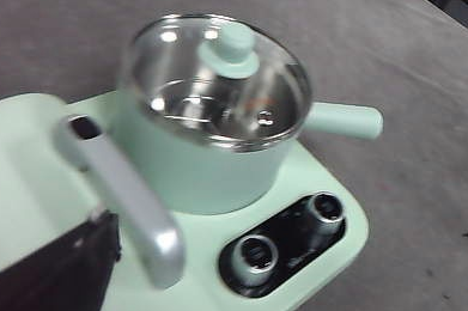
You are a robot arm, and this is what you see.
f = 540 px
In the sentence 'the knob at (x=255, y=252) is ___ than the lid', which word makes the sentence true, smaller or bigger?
smaller
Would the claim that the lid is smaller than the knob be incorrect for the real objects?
yes
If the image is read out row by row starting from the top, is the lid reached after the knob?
no
